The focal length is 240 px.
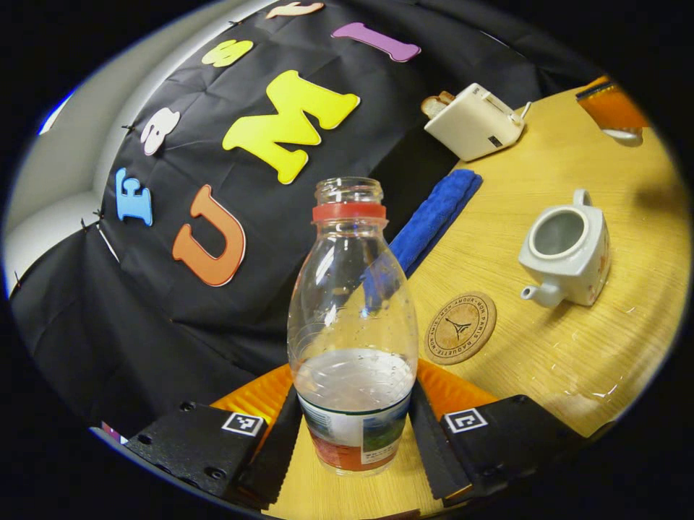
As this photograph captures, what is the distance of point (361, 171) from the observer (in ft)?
1.723

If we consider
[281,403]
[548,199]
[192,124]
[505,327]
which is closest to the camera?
[281,403]

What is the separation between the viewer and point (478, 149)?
1.283 ft

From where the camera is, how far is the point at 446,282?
28.8 cm

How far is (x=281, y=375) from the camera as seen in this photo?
10.8cm

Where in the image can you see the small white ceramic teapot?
(567, 253)

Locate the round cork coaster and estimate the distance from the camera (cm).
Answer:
(460, 327), 19.6 cm

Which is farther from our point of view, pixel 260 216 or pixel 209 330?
pixel 209 330

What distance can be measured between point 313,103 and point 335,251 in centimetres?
61.1

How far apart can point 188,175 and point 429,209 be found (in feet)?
2.349

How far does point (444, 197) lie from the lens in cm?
41.0

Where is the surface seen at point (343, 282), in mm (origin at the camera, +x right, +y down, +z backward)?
(-1, 9, -85)

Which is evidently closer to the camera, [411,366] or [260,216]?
[411,366]

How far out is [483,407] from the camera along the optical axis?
0.060 meters

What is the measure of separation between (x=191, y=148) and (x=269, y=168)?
1.075 feet

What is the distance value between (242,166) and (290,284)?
1.310ft

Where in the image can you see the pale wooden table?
(546, 361)

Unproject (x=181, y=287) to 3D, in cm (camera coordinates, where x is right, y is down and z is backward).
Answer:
(-56.2, 10.0, -63.4)

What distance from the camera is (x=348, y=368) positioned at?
0.080 metres

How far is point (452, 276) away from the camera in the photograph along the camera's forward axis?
287 millimetres

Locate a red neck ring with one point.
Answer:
[349, 212]
